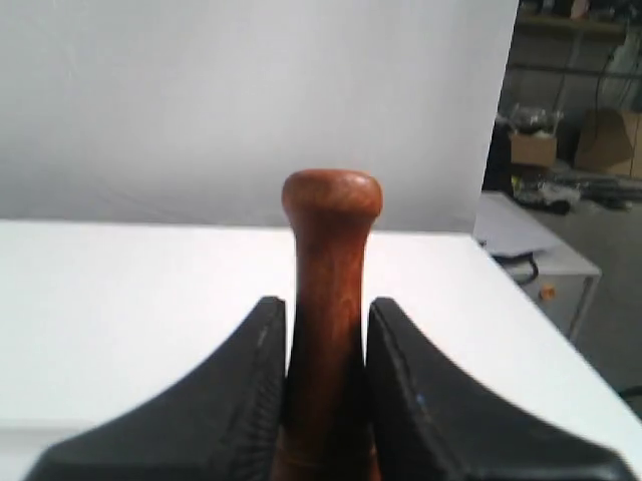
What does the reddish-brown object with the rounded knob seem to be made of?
Smooth, polished wood
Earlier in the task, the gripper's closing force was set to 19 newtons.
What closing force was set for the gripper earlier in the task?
The closing force was set to 19 newtons.
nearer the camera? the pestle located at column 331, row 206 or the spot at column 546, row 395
pestle located at column 331, row 206
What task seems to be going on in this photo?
A gripper seems to be grasping or moving a reddish-brown, pestle-like object at a white surface.
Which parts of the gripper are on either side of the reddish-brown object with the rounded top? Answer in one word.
Fingers
